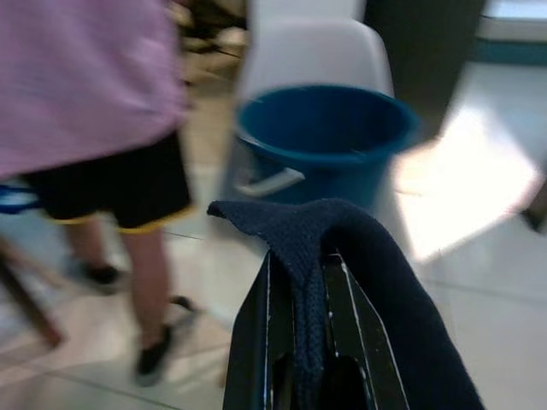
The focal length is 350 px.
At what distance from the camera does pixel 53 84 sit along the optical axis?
1.384 feet

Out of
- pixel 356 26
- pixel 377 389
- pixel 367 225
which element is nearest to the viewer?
pixel 377 389

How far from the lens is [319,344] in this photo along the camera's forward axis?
66 millimetres

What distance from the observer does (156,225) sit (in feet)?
2.118

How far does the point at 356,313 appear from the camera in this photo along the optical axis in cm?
7.1

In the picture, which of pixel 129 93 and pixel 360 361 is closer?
pixel 360 361

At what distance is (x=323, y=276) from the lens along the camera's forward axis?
0.078 metres

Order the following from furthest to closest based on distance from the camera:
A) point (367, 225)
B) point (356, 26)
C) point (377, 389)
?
point (356, 26) > point (367, 225) > point (377, 389)

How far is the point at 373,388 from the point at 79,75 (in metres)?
0.482

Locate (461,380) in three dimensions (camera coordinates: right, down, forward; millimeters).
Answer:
(55, 53, 102)

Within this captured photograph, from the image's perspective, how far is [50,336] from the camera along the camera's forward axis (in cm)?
91.0

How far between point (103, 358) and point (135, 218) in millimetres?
522

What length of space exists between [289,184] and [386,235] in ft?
1.352

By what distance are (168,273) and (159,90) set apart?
1.445ft

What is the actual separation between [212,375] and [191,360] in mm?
69

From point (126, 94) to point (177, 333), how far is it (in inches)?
28.36

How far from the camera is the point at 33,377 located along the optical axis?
33.76 inches

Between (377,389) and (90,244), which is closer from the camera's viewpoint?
(377,389)

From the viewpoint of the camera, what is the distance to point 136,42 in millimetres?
440

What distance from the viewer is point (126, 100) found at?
46.1 centimetres

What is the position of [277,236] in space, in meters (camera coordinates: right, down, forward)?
(0.001, 0.008, 0.082)

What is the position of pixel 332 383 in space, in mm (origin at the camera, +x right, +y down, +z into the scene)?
(11, 34, 66)

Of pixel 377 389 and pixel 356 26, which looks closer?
pixel 377 389
